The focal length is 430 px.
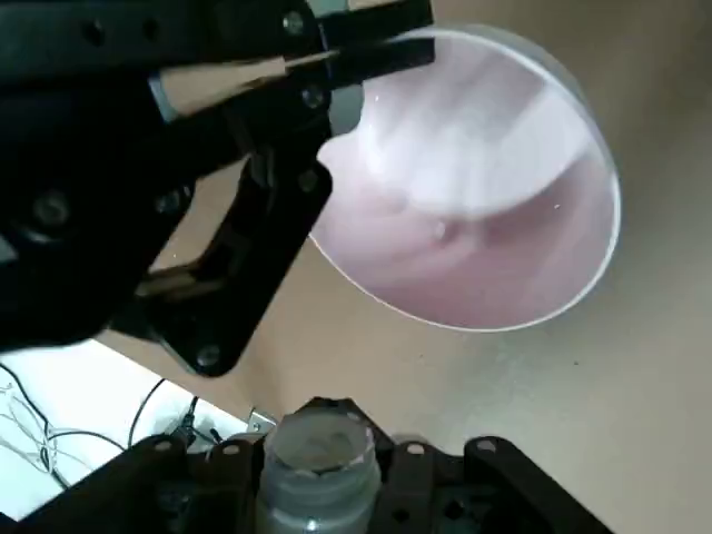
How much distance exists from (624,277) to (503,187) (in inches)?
8.59

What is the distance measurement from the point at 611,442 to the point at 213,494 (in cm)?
44.3

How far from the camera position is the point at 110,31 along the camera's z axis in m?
0.077

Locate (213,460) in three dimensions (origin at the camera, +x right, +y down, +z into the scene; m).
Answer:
(-0.035, 0.046, 0.105)

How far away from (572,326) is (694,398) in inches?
4.75

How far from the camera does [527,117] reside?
0.557 feet

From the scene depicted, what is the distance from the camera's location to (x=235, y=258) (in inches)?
4.33

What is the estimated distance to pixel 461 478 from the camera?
0.097 metres

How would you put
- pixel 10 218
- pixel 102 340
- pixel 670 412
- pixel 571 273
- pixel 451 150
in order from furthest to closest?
pixel 102 340, pixel 670 412, pixel 451 150, pixel 571 273, pixel 10 218

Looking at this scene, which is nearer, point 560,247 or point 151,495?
point 151,495

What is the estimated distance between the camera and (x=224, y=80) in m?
0.375

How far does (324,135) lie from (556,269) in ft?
0.352

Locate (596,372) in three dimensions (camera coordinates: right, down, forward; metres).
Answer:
(0.215, 0.089, 0.387)

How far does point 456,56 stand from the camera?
162mm

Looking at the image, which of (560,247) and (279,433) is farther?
(560,247)

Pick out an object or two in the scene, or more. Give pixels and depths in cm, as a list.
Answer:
- vitamin box (318,451): 10.0 cm

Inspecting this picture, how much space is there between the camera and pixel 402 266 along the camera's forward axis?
207mm

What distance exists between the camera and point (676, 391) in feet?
1.217
